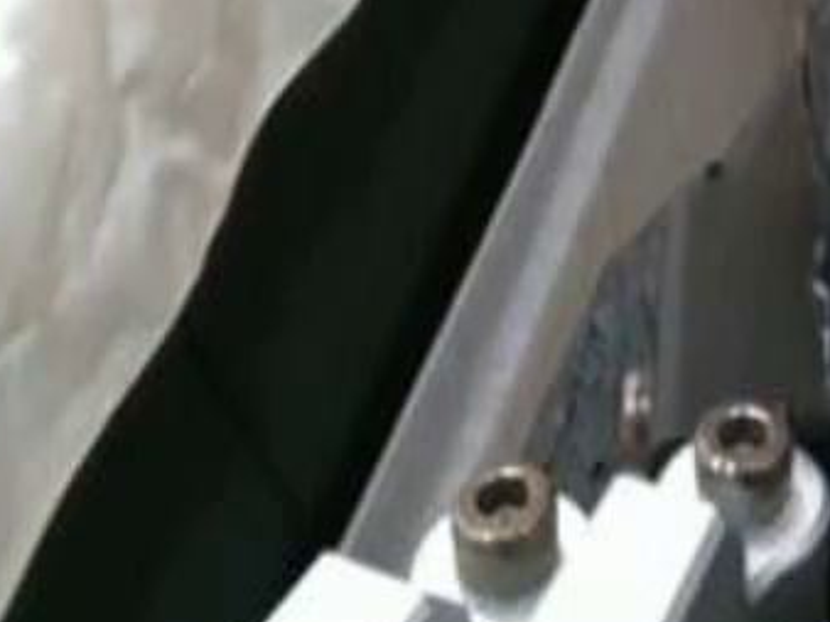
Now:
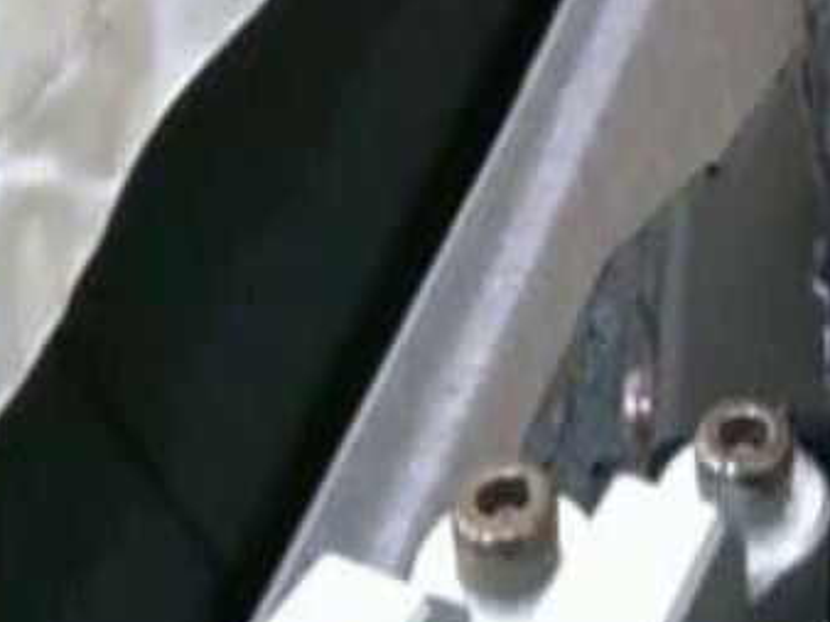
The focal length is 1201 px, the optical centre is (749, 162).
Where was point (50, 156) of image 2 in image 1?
[191, 138]
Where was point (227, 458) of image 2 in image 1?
[309, 424]
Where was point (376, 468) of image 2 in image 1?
[437, 434]
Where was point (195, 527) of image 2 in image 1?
[284, 483]
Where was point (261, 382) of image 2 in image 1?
[336, 358]
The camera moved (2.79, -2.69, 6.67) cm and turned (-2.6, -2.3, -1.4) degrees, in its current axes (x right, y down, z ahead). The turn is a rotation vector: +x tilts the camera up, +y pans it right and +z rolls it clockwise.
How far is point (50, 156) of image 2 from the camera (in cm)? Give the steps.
Same point in image 1: (191, 138)
Lens distortion: small
Without the rotation = (191, 138) rotated by (2.6, 2.3, 1.4) degrees = (249, 71)
Disparity in x = 249 - 50 = 199 px
Pixels from centre = 249 - 749 = -500 px
Depth = (focal length · move right - pixels from centre · move ahead) / disparity = (1201 · 2.79 - (-500) · 6.67) / 199 = (3350.79 - (-3335)) / 199 = 6685.79 / 199 = 33.6 cm
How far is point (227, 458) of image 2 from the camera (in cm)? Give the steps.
Same point in image 1: (309, 424)
Lens distortion: small, but non-square pixels can throw off triangulation
Estimated depth ≈ 44.1 cm
